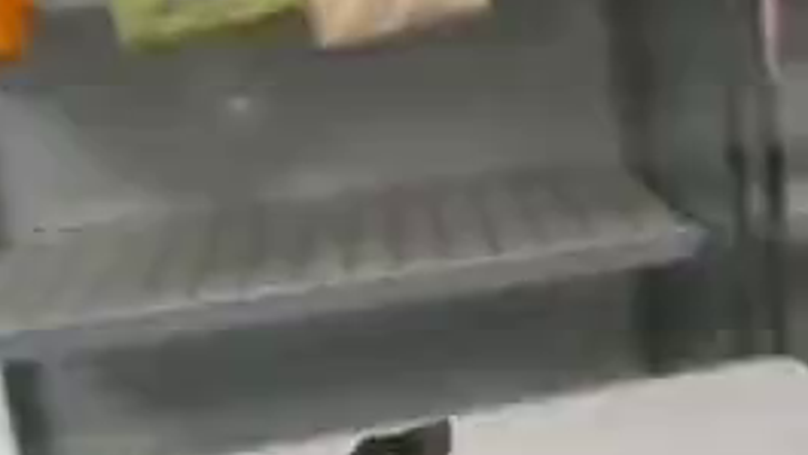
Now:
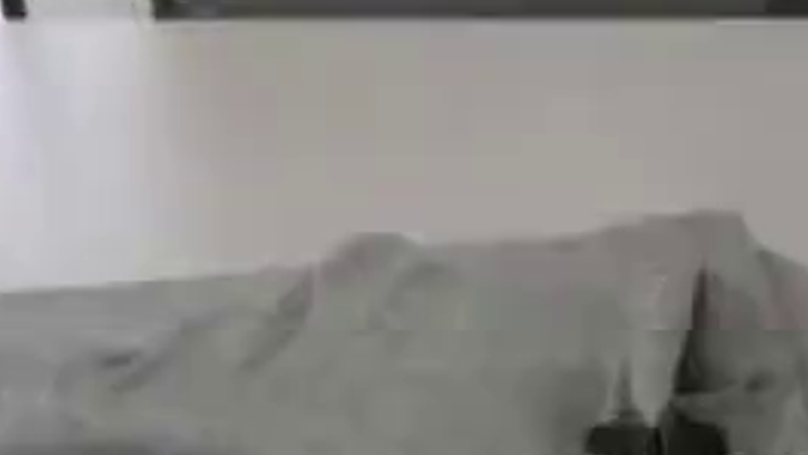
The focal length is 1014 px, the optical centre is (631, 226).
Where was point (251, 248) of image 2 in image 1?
out of view
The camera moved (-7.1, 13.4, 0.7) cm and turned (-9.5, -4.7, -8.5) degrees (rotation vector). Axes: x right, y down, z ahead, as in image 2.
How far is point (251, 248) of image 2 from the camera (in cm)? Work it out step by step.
Match in image 1: out of view, so can't triangulate
Estimated depth ≈ 35.0 cm
